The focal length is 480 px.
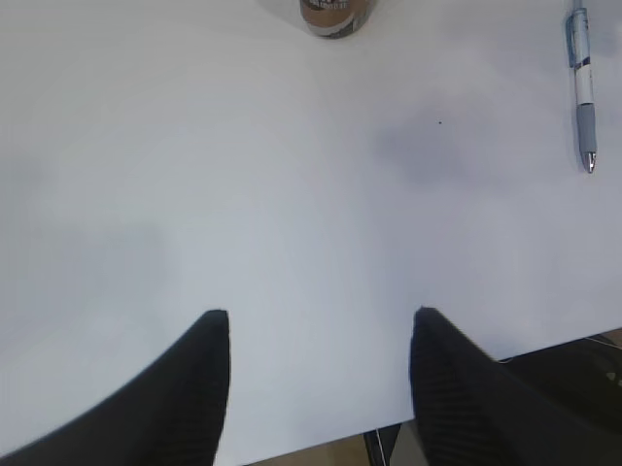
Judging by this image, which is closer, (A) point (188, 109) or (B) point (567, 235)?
(B) point (567, 235)

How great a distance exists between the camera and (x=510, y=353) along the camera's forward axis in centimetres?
36.6

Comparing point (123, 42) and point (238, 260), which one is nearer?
point (238, 260)

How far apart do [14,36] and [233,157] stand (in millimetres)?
226

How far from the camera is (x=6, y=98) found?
41.4 cm

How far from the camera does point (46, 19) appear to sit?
1.389ft

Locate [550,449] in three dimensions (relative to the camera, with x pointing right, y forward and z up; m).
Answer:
(0.032, 0.065, -0.031)

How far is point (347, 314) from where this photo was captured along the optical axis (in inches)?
14.77

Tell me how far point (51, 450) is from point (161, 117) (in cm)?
37.3

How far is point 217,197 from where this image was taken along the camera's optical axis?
39.3 cm

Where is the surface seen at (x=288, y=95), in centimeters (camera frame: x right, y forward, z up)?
(-2.0, 40.4, 10.3)

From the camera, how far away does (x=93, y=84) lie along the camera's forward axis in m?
0.412

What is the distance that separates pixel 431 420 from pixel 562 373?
0.316 metres

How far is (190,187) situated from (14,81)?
0.183 meters

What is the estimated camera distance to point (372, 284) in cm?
37.8

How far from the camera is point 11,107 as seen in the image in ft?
1.353
